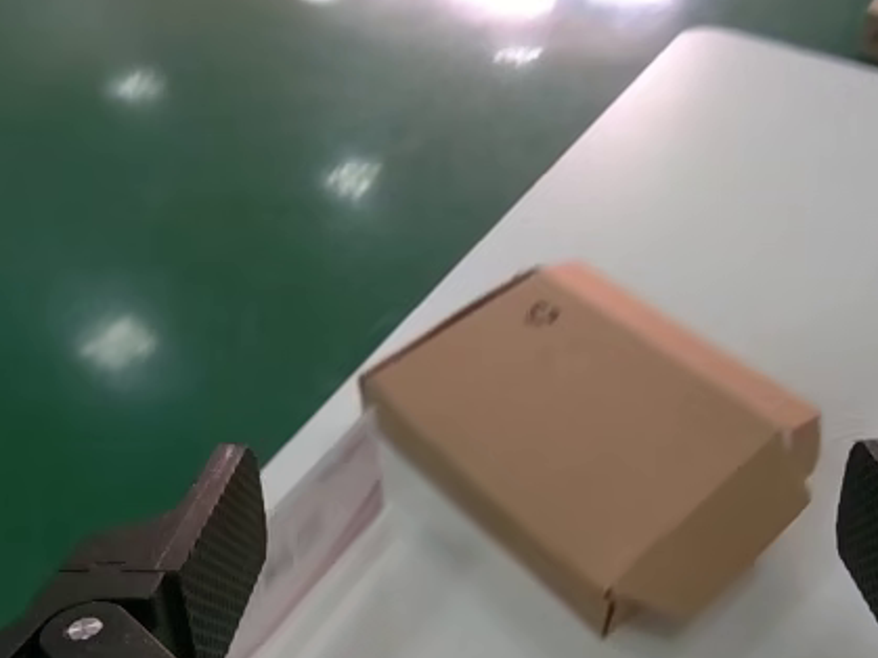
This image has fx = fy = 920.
Query: Quick check: width of the box @ (617, 449) in centimetres?
Result: About 27.1 centimetres across.
